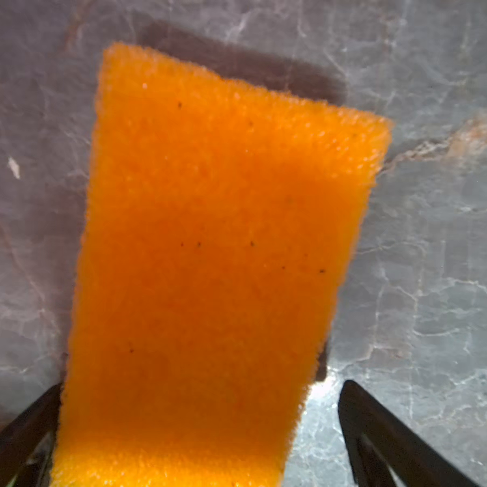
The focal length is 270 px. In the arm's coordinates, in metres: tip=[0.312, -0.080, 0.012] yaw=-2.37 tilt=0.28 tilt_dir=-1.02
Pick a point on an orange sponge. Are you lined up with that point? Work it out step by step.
Orange sponge: at (232, 171)
Where the gripper would land: (201, 400)
Offset right in the image ≈ 0.008 m
Offset up in the image ≈ 0.071 m
Image right, in the arm's axes = (cos(yaw), sin(yaw)) = (cos(-2.37), sin(-2.37)) = (-0.717, -0.697)
Image up, in the arm's axes = (-sin(yaw), cos(yaw)) = (0.697, -0.717)
Move = offset right × image right + offset up × image up = 0.008 × (-0.717, -0.697) + 0.071 × (0.697, -0.717) = (0.044, -0.056) m
Target = tip + move = (0.312, -0.080) + (0.044, -0.056) = (0.356, -0.136) m
Length of the move = √(0.044² + (-0.056)²) = 0.071 m
Lined up (within 0.02 m)? 0.071 ≥ 0.02, so no
